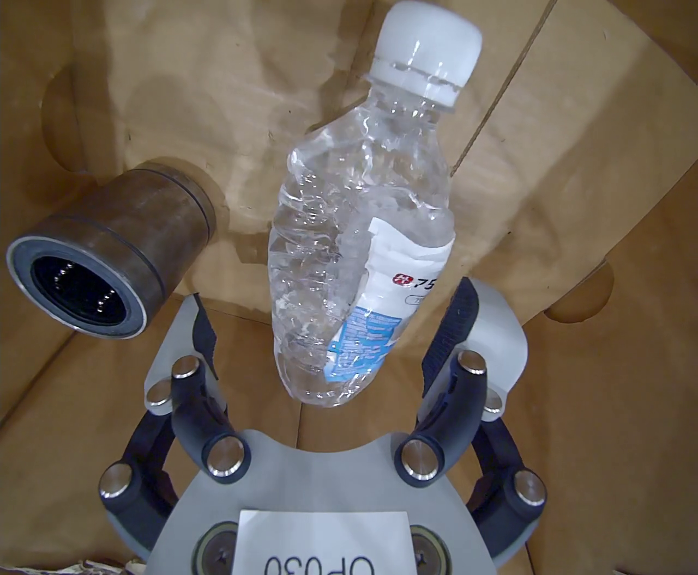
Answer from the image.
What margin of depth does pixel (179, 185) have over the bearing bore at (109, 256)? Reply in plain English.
The depth offset of pixel (179, 185) relative to the bearing bore at (109, 256) is 38 millimeters.

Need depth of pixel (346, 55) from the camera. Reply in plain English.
The camera is separated from pixel (346, 55) by 95 millimeters.

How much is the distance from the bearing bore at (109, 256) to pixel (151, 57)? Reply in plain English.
The bearing bore at (109, 256) and pixel (151, 57) are 83 millimeters apart.

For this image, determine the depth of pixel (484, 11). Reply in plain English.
Pixel (484, 11) sits 82 millimeters from the camera.

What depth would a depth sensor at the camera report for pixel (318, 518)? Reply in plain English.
The depth at pixel (318, 518) is 50 millimeters.

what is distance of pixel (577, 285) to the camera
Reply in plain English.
Measured from the camera, pixel (577, 285) is 159 millimeters away.

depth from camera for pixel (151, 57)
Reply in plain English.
The range from the camera to pixel (151, 57) is 97 millimeters.

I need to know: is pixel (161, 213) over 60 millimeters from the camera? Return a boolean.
true

